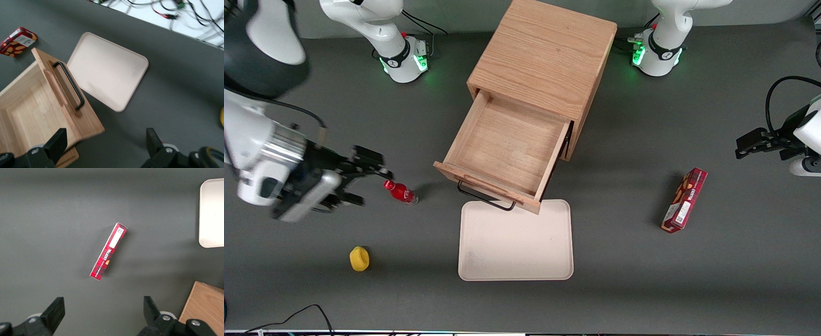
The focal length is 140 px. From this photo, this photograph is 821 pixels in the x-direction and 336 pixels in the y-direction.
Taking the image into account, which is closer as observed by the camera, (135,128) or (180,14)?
(135,128)

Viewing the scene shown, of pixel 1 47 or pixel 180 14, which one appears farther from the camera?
pixel 1 47

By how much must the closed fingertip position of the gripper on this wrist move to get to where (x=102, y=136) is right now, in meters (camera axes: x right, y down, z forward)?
(-0.040, 0.186, 0.455)

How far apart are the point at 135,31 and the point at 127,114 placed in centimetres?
38.3

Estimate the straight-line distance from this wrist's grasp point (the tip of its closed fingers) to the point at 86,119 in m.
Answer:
0.203

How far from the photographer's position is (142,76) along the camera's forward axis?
1.925 ft

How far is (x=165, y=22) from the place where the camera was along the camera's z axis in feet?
2.384

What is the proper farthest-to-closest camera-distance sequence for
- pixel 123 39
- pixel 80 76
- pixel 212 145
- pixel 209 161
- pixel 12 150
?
pixel 80 76 > pixel 123 39 > pixel 212 145 > pixel 12 150 > pixel 209 161

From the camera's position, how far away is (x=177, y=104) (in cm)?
53.0

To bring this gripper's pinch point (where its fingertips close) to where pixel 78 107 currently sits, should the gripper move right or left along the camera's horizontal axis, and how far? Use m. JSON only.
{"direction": "left", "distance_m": 0.075}

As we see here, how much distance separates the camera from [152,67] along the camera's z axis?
0.578 metres

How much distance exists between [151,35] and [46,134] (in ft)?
1.844

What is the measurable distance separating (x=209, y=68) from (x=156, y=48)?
0.709ft

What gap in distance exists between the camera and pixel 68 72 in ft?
1.231

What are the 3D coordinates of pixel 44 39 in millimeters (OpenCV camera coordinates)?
(-408, -266, 792)

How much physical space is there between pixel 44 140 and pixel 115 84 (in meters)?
0.348

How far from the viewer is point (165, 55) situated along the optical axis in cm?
56.8

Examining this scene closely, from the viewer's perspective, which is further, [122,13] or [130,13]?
[130,13]

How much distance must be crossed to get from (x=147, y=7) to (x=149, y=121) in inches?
25.08

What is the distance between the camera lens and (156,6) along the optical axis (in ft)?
2.463

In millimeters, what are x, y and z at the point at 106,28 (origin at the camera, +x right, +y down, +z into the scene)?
(-37, -277, 672)

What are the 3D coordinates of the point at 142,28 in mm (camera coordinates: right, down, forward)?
(133, -256, 613)

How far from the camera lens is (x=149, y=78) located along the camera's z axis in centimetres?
57.6

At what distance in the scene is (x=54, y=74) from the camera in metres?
0.360

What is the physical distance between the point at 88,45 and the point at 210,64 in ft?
1.800

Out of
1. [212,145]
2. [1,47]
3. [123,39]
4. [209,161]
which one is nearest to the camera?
[209,161]

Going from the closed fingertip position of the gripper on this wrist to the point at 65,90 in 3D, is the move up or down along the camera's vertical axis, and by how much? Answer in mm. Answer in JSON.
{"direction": "up", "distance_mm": 36}
